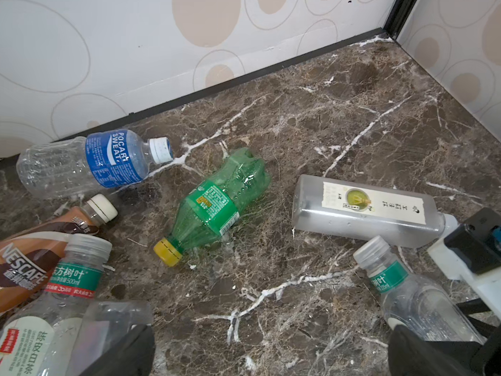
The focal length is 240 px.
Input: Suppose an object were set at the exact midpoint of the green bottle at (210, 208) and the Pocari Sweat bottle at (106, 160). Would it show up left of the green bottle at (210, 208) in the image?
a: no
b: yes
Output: b
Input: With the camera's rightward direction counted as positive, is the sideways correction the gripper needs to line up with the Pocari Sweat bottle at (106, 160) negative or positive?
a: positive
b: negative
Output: b
